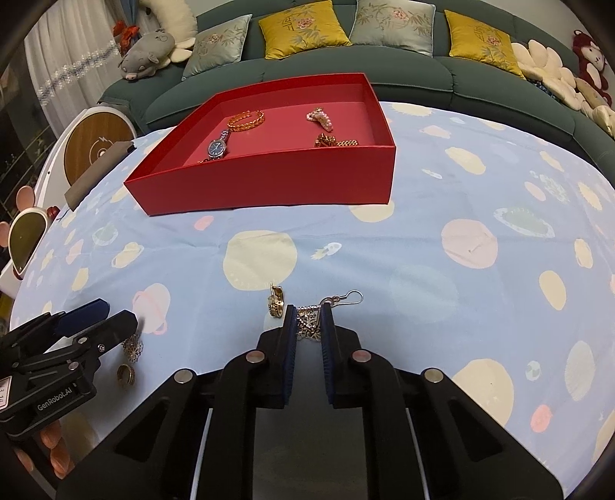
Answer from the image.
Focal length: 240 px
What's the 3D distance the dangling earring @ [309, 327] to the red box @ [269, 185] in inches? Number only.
4.0
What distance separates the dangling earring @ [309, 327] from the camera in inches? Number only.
4.8
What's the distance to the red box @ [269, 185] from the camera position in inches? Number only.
6.5
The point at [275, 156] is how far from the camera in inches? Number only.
5.7
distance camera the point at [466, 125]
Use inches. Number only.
9.5
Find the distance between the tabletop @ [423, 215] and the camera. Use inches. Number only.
6.2
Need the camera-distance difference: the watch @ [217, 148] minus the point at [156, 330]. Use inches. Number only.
4.5
